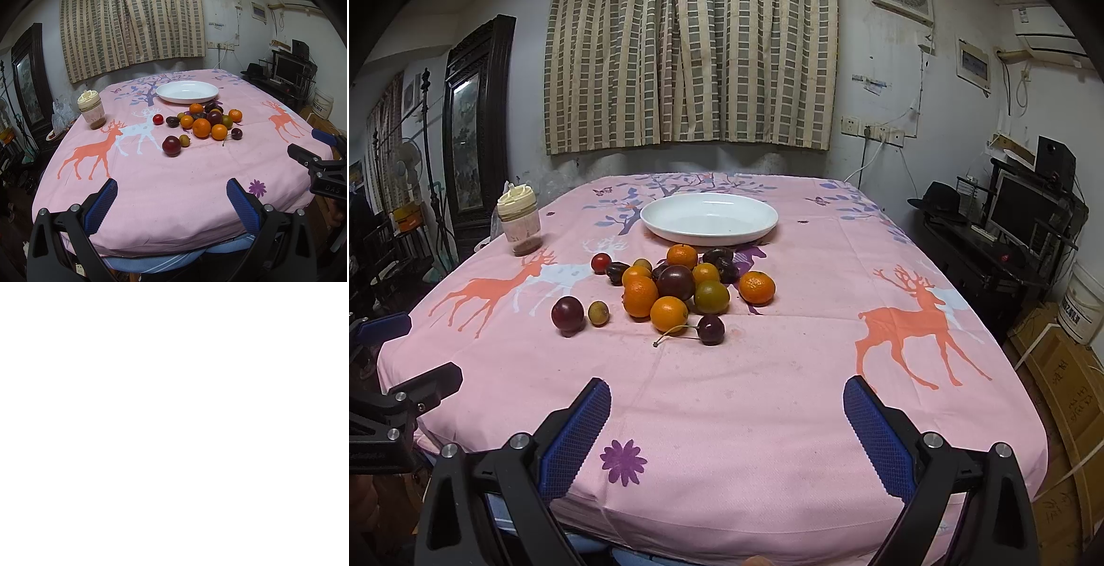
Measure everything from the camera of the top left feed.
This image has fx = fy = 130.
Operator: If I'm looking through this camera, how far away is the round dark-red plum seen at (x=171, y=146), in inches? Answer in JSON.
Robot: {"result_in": 10.6}
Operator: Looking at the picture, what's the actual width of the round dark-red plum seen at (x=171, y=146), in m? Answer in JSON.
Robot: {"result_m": 0.041}
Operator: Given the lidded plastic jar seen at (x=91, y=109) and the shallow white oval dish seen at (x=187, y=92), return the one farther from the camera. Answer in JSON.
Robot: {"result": "shallow white oval dish"}
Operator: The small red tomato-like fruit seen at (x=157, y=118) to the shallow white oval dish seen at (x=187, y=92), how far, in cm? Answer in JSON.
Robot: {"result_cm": 26.3}
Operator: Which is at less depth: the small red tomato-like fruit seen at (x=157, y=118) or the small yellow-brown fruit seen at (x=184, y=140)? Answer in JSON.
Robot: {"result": "small yellow-brown fruit"}
